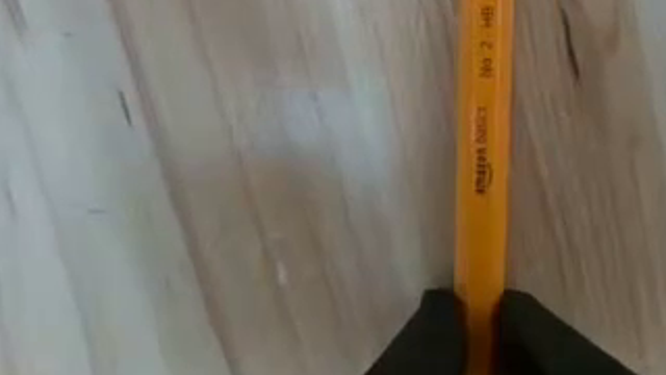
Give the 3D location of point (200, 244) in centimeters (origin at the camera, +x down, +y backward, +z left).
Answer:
(0.7, -8.8, 1.6)

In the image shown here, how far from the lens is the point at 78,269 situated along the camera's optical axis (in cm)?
9.3

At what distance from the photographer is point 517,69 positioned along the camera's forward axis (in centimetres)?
7.5

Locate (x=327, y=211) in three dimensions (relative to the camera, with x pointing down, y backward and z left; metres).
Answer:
(0.003, -0.083, 0.000)

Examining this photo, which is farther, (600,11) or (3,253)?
(3,253)

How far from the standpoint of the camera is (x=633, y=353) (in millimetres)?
78

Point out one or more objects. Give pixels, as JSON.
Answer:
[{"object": "lone orange pencil", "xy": [481, 96]}]

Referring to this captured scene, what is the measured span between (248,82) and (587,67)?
0.039 meters

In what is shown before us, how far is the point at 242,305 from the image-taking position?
3.48 inches

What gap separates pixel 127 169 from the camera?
0.088m

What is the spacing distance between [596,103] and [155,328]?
6.3cm

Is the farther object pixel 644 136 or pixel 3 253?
pixel 3 253

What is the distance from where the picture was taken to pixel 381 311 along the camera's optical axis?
0.277 ft

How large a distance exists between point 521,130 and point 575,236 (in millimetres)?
14

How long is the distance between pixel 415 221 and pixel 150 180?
33 millimetres

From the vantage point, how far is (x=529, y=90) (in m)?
0.075

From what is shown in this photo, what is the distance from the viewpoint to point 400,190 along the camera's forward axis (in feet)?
0.264
